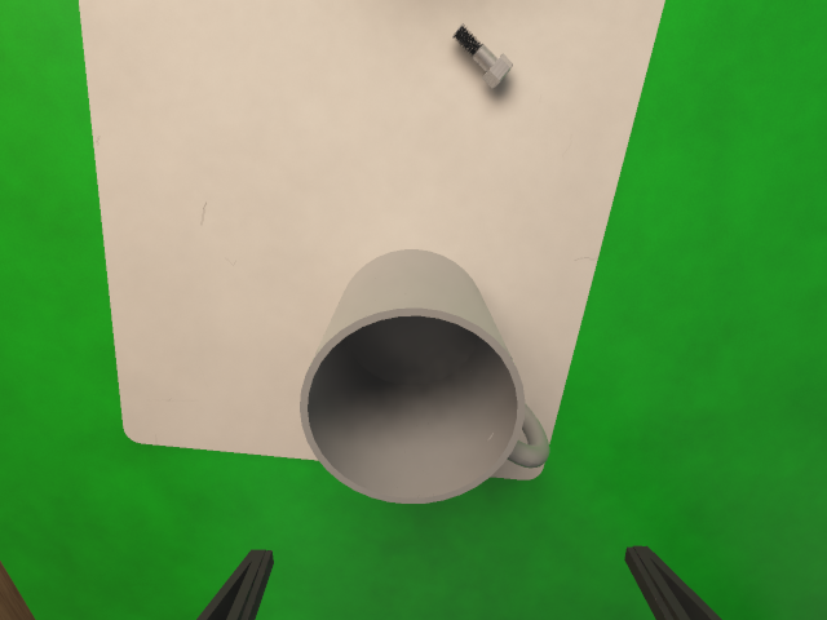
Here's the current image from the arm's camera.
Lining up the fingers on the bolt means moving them two centimetres to the right and fifteen centimetres up.
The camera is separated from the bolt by twenty-two centimetres.
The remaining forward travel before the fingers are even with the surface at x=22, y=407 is sixteen centimetres.
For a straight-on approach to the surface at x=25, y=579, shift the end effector thirty centimetres to the left and nineteen centimetres down.
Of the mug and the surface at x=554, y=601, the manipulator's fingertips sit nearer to the mug.
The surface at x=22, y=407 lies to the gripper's left.
